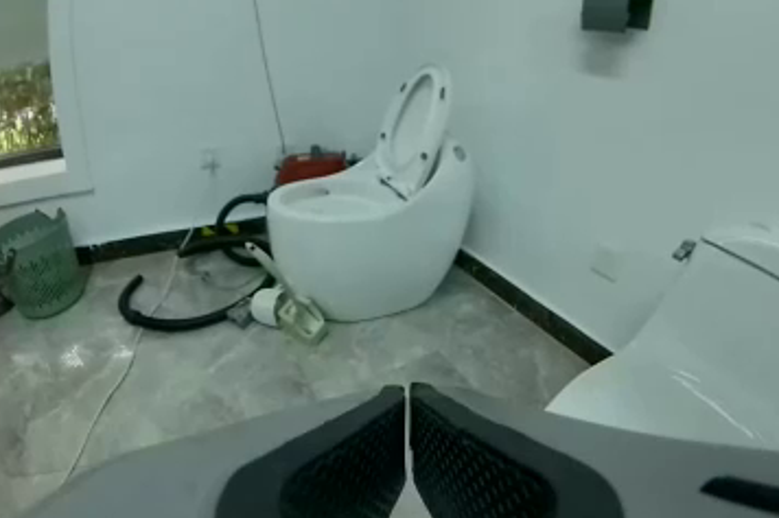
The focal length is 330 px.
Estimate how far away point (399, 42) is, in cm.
148.0
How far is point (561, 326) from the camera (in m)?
1.036
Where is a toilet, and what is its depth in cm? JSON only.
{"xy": [364, 241], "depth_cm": 90.9}
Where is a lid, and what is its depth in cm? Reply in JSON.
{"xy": [408, 138], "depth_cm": 107.7}
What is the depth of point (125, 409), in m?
0.648
